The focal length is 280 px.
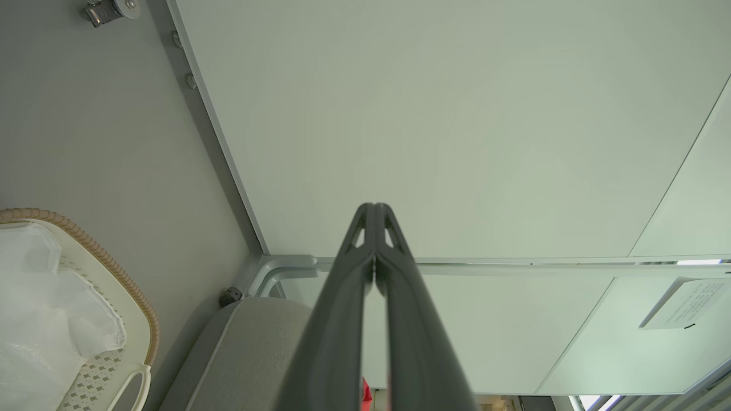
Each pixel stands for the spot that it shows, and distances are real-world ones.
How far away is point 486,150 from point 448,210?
0.197m

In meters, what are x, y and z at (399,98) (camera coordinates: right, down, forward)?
(0.074, -0.214, 0.603)

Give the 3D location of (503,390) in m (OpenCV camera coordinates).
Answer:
(0.688, 0.964, 1.349)

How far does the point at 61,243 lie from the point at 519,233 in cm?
94.5

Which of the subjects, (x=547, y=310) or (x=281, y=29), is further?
(x=547, y=310)

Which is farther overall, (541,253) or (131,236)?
(541,253)

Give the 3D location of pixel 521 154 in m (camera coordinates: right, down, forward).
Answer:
(0.369, -0.100, 0.654)

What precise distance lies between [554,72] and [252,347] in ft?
2.780

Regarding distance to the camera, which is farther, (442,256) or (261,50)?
(442,256)

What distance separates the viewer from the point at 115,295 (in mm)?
372

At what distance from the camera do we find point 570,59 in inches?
20.56

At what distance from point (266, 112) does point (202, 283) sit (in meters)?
0.472

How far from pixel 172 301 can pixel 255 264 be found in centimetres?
37.4

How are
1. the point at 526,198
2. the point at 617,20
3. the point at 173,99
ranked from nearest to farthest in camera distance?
the point at 617,20 < the point at 173,99 < the point at 526,198

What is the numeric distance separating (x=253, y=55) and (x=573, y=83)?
65.6 centimetres

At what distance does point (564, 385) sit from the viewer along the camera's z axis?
1328mm

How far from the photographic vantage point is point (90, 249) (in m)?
0.318

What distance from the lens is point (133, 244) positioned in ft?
1.724

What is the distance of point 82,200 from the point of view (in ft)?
1.417

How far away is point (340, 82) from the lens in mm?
592

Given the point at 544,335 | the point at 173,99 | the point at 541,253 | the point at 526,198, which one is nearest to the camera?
the point at 173,99

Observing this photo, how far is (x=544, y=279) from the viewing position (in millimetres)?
894

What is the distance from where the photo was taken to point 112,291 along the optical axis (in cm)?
36.7
